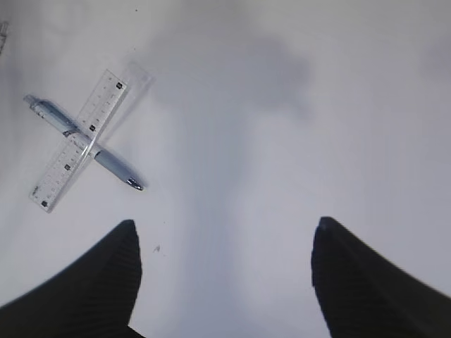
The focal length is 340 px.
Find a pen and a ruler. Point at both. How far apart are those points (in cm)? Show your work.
Pen: pixel (44, 108), depth: about 34.2 cm
Ruler: pixel (103, 101), depth: about 32.2 cm
Offset across the image: about 6.5 cm
Depth offset = 34.2 - 32.2 = 2.0 cm
Distance = sqrt(offset across the image^2 + depth offset^2) = sqrt(6.5^2 + 2.0^2) = 6.8 cm
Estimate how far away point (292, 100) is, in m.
0.32
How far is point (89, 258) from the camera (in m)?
0.09
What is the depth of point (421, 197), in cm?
30.7
